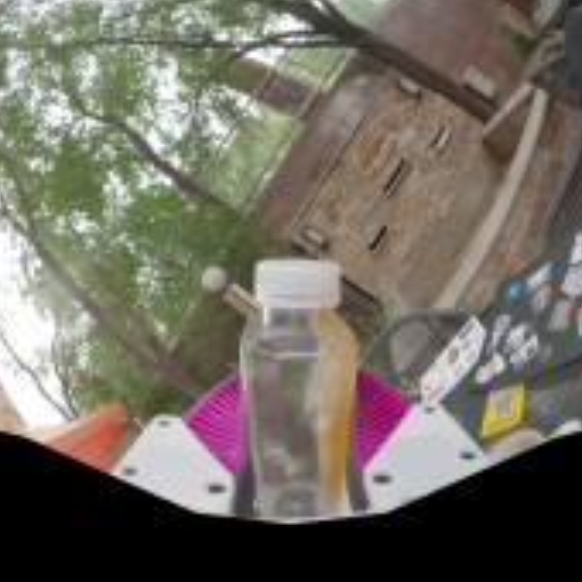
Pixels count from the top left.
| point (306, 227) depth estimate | 3.31 meters |
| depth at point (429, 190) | 2.87 meters |
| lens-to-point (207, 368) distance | 3.26 meters |
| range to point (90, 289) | 2.97 meters |
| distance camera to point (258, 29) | 2.63 meters |
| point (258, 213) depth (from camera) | 3.34 meters |
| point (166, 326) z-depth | 3.29 meters |
